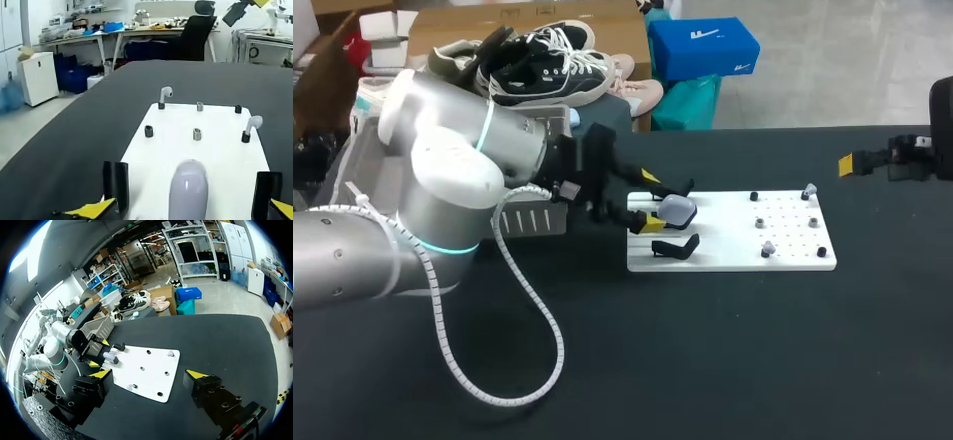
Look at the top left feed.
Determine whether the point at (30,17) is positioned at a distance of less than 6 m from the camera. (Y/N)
Y
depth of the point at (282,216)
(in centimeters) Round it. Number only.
7
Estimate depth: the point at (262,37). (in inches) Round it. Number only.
75
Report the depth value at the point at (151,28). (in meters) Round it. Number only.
2.57
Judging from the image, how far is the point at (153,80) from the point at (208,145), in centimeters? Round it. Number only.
29
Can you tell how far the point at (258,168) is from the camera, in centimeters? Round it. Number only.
19
